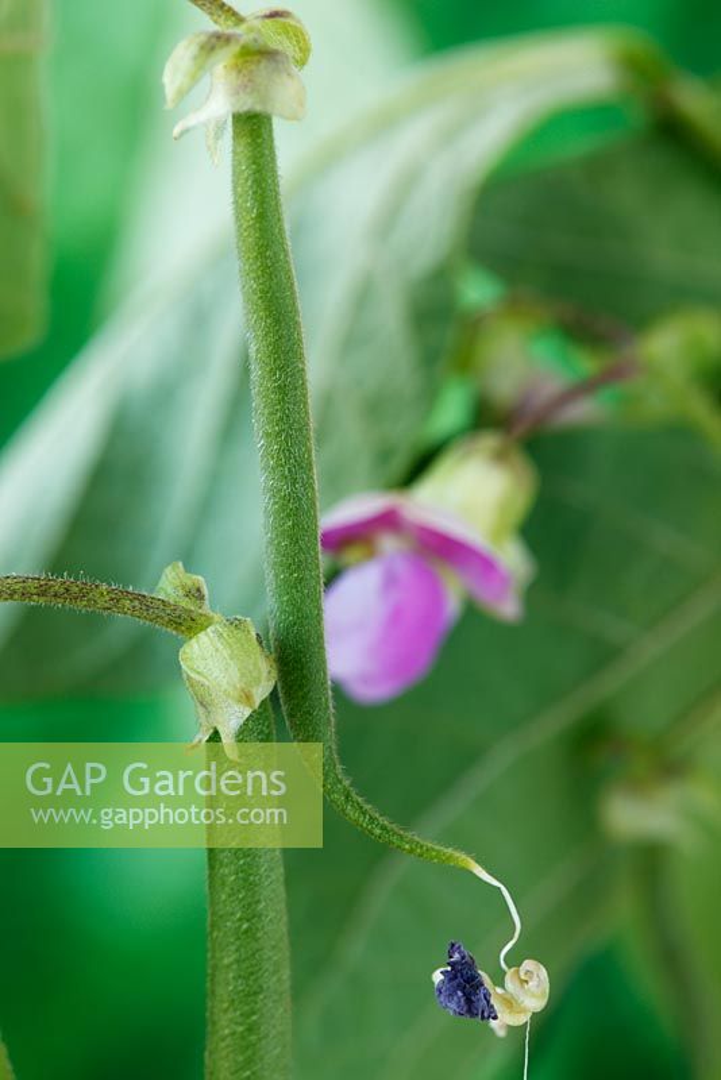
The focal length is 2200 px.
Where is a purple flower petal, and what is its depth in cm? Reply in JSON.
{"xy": [385, 624], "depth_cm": 16.4}
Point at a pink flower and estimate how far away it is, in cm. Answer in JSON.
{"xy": [421, 566], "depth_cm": 17.2}
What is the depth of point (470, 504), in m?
0.19
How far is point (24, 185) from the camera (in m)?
0.19
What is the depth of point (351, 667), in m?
0.16
